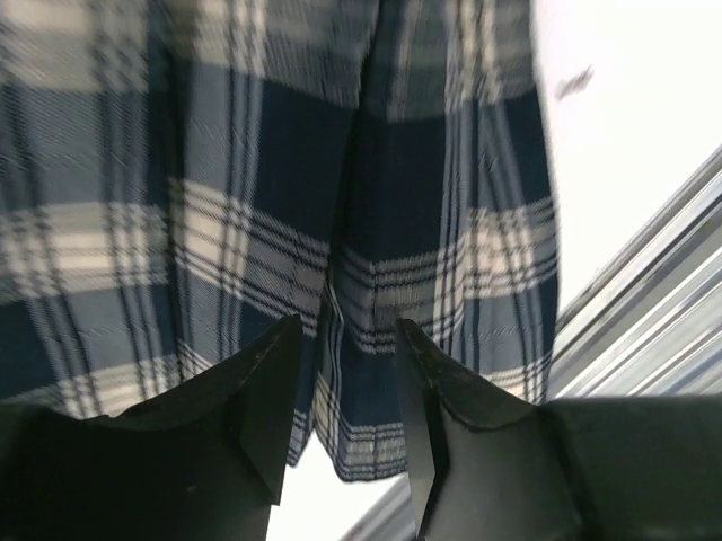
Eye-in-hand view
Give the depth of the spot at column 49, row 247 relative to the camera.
148 mm
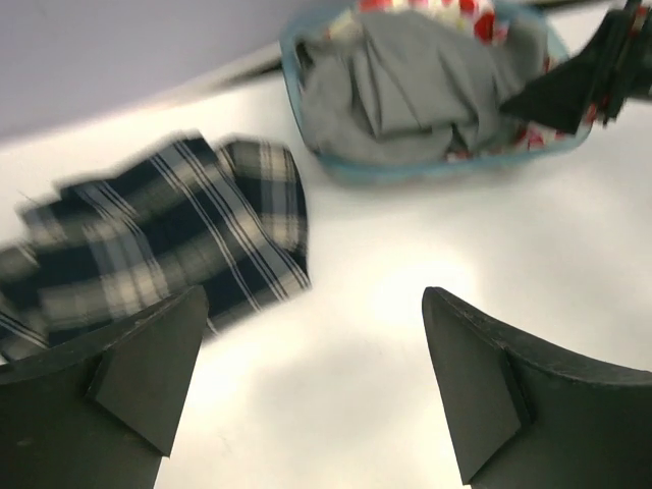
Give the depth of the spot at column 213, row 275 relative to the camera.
411 mm
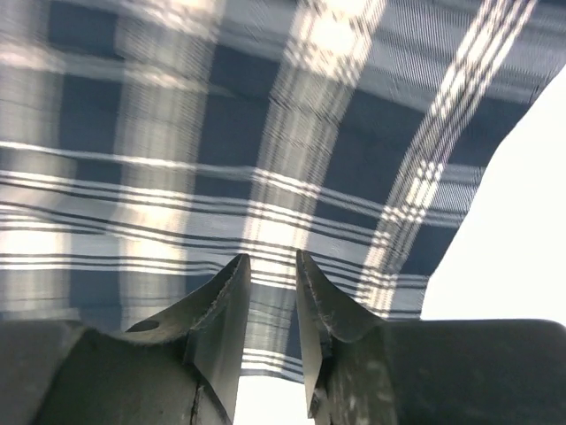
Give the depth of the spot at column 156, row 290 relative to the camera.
256 mm
